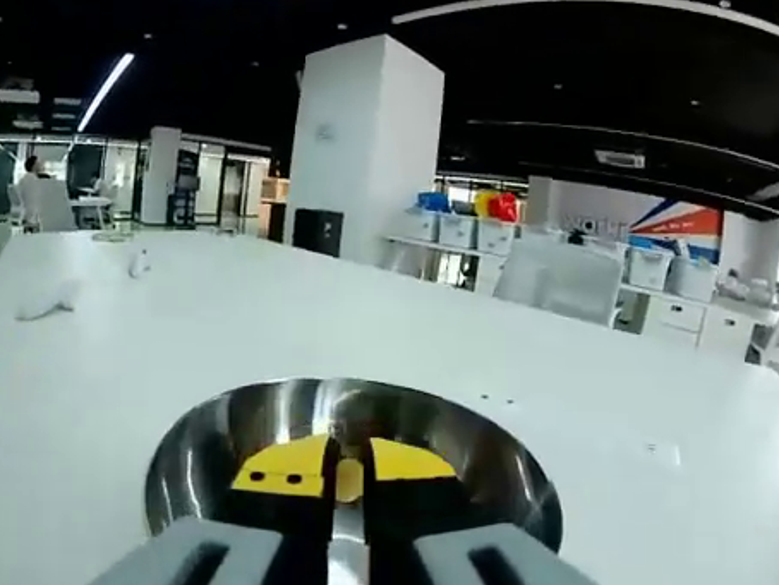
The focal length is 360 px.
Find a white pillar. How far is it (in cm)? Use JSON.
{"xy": [373, 95], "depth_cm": 280.0}
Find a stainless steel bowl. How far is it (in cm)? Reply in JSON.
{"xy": [198, 460], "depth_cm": 15.0}
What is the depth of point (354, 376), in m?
0.45
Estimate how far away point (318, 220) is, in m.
2.90
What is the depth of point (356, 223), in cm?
294.7
